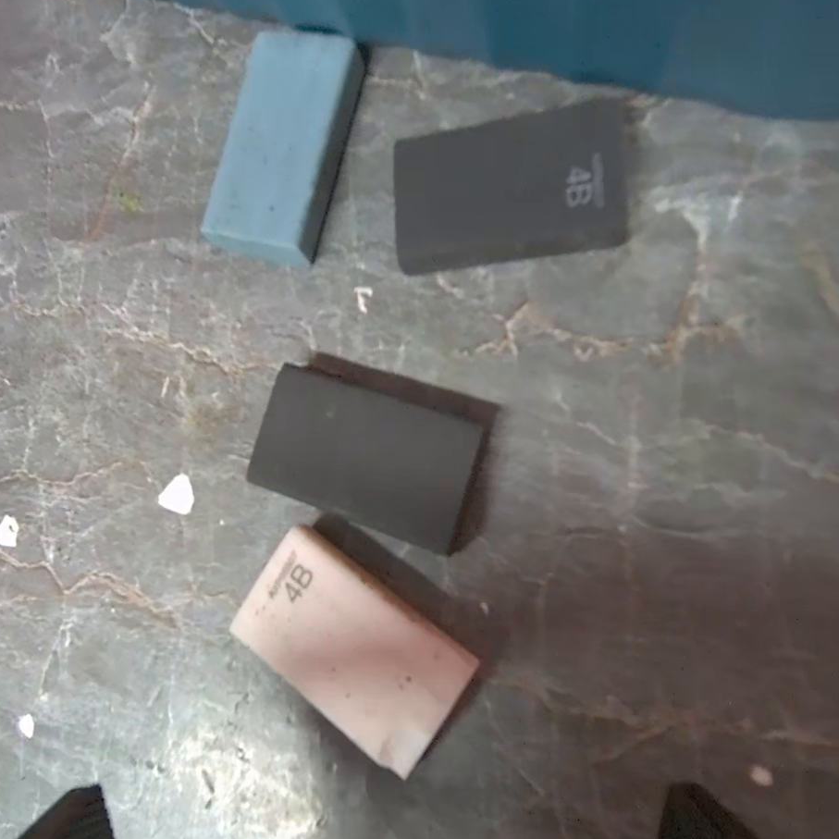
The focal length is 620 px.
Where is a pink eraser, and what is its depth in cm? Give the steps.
Pixel: (373, 664)
Edges: (258, 578), (442, 722)
Size in pixels = √((442 − 258)² + (722 − 578)²) = 234 px
True size ≈ 4.4 cm
Distance = focal length × true size ÷ size in pixels = 620 × 4.4 ÷ 234 = 11.7 cm
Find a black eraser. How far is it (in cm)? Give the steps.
Pixel: (515, 187)
Edges: (395, 202), (625, 170)
Size in pixels = √((625 − 395)² + (202 − 170)²) = 232 px
True size ≈ 4.4 cm
Distance = focal length × true size ÷ size in pixels = 620 × 4.4 ÷ 232 = 11.8 cm
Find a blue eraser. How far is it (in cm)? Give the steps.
Pixel: (305, 71)
Edges: (229, 128), (339, 157)
Size in pixels = √((339 − 229)² + (157 − 128)²) = 114 px
True size ≈ 2.6 cm
Distance = focal length × true size ÷ size in pixels = 620 × 2.6 ÷ 114 = 14.1 cm
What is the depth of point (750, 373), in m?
0.115
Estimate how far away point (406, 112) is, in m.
0.138
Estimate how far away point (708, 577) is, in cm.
11.3
